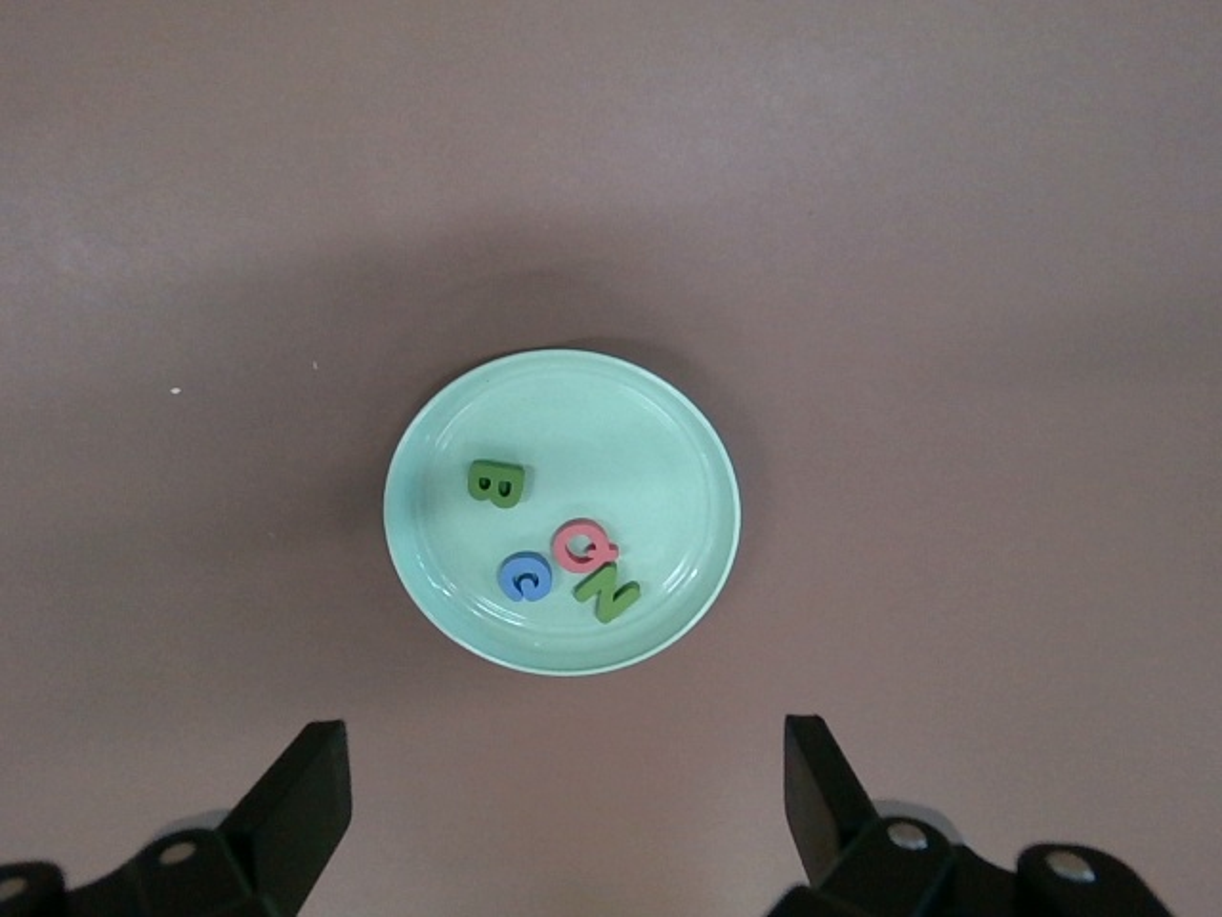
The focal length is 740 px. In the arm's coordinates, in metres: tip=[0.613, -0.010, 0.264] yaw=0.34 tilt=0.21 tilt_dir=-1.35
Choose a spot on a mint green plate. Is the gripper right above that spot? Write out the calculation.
Mint green plate: pixel (613, 447)
Going straight down, the gripper lands at: (602, 416)
Gap right in the picture ≈ 0.006 m
Gap up in the picture ≈ -0.019 m
Picture right, in the arm's axes = (cos(yaw), sin(yaw)) = (cos(0.34), sin(0.34)) = (0.943, 0.333)
Picture up, in the arm's axes = (-sin(yaw), cos(yaw)) = (-0.333, 0.943)
Move = gap right × picture right + gap up × picture up = 0.006 × (0.943, 0.333) + (-0.019) × (-0.333, 0.943) = (0.012, -0.016) m
Target = tip + move = (0.613, -0.010) + (0.012, -0.016) = (0.625, -0.026) m
Distance to move = √(0.012² + (-0.016)²) = 0.02000 m
Lined up (within 0.02 m)? 0.02000 ≥ 0.02, so no
